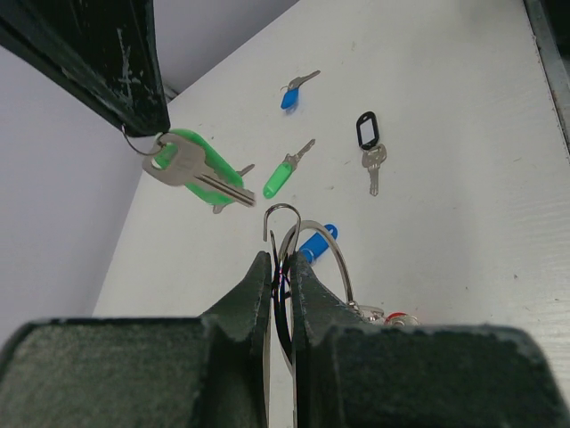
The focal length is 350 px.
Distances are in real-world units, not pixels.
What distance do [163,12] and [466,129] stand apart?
676 millimetres

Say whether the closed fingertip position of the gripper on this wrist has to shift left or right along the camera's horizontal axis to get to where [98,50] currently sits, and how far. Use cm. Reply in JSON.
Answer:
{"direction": "left", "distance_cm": 6.0}

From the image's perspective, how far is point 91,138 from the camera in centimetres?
72.8

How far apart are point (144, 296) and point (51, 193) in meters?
0.31

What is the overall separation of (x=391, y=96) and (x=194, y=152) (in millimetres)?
269

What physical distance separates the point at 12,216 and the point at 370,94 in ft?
2.03

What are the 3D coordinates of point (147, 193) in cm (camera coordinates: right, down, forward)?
(-27.5, -4.9, 69.4)

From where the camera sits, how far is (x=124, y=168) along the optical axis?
2.523 ft

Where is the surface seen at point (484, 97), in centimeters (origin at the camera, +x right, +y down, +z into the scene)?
(16.0, -9.7, 27.9)

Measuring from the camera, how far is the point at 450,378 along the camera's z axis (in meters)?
0.03

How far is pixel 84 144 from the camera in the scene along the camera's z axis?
28.12 inches

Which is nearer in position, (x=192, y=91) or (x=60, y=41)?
(x=60, y=41)

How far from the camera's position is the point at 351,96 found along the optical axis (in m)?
0.39

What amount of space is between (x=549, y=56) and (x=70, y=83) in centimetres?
31.3

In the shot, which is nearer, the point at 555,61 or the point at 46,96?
the point at 555,61

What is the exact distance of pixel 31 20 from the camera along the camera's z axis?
0.319 feet

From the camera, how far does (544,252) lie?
0.685 feet

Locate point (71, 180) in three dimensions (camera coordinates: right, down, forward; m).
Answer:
(-0.421, -0.073, 0.681)

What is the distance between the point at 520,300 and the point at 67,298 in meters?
0.69

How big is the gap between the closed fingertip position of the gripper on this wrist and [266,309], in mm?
54

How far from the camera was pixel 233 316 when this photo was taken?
0.08 meters

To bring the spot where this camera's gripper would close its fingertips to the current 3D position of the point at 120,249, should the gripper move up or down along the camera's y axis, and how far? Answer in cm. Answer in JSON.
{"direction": "down", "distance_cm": 4.3}

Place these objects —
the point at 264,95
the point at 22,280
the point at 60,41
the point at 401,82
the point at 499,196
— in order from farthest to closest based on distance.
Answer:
the point at 22,280 > the point at 264,95 > the point at 401,82 > the point at 499,196 > the point at 60,41

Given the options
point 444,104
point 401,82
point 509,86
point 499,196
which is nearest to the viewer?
point 499,196

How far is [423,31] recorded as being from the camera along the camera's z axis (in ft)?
1.17

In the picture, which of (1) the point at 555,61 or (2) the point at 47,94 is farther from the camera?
(2) the point at 47,94

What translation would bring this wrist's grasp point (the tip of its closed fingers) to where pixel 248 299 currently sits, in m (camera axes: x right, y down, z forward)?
(-0.010, 0.004, -0.057)
